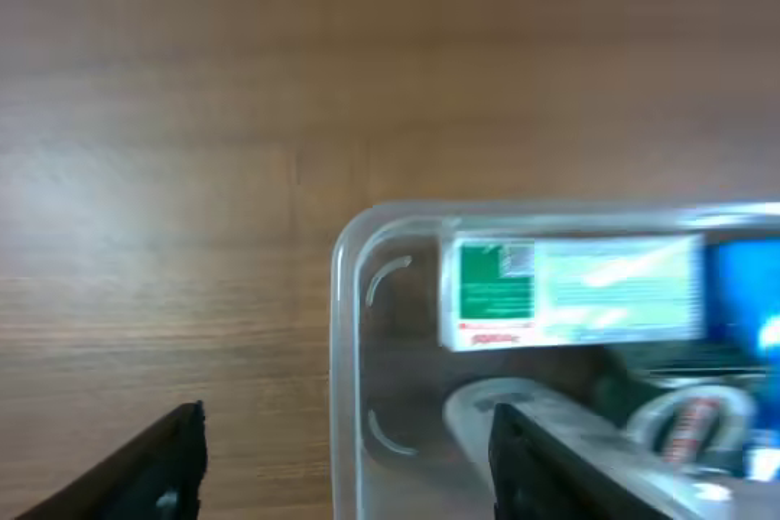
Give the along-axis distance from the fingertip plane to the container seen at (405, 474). 8.5cm
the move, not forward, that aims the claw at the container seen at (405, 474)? right: 2.7cm, down: 11.8cm
